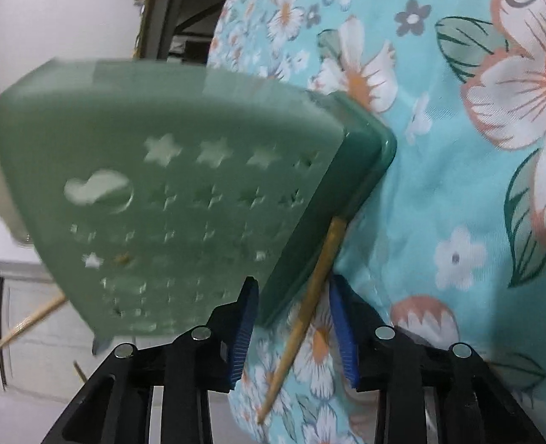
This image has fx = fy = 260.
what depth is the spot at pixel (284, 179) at 9.1 cm
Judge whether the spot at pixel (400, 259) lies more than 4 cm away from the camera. yes
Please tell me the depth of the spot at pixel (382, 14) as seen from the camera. 7.5 cm
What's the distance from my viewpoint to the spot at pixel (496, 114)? 4.4 cm
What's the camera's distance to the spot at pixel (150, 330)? 15.8 cm
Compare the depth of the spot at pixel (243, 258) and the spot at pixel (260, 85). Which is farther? the spot at pixel (243, 258)
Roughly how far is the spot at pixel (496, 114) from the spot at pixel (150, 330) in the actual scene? 21.3 cm
